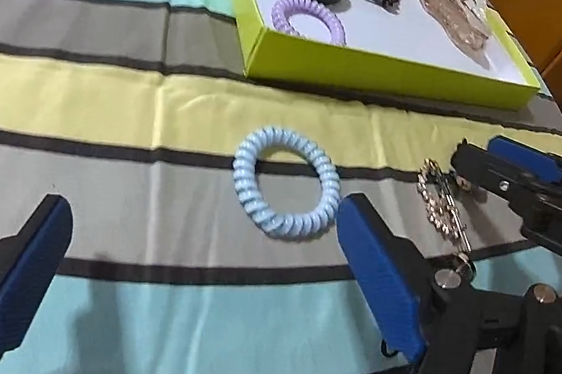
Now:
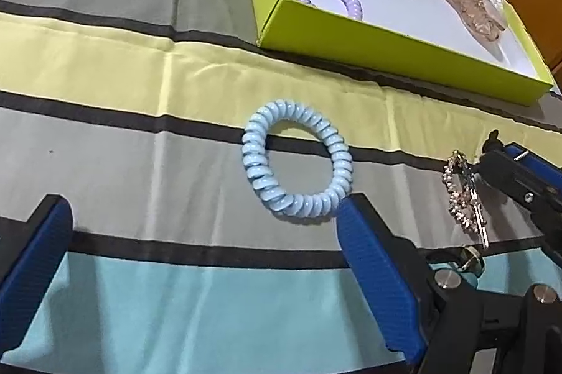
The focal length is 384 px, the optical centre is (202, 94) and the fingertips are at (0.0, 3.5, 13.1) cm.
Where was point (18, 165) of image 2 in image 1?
[24, 198]
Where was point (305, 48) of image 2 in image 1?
[290, 74]
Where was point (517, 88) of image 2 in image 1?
[504, 95]
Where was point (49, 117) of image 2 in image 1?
[50, 152]
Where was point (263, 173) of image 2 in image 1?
[254, 196]
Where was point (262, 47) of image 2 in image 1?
[249, 76]
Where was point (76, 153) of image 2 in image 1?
[77, 185]
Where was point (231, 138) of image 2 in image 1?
[223, 165]
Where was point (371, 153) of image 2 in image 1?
[358, 171]
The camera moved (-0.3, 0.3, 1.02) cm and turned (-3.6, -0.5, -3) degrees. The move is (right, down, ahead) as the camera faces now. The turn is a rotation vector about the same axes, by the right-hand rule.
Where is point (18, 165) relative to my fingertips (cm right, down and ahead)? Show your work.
In image 1: (24, 198)
Lens distortion: too large to triangulate
Depth by eye ≈ 12.9 cm
Right of the camera ≈ -6.8 cm
Down from the camera ≈ 2.6 cm
From the fingertips = (right, down, depth) − fingertips = (-6.8, 2.6, 12.9) − (0.0, 3.5, 13.1) = (-6.8, -0.9, -0.2) cm
Between the fingers? no
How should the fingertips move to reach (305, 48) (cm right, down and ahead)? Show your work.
In image 1: (290, 74)
Lens distortion: small
Without the rotation = (290, 74) rotated by (3.6, 0.5, 3) degrees = (296, 54)
Disparity in x = 296 − 305 = -9 px, too small to triangulate
Depth by eye ≈ 19.1 cm
Right of the camera ≈ 5.3 cm
Down from the camera ≈ -2.4 cm
From the fingertips = (right, down, depth) − fingertips = (5.3, -2.4, 19.1) − (0.0, 3.5, 13.1) = (5.3, -5.9, 6.0) cm
Between the fingers? no
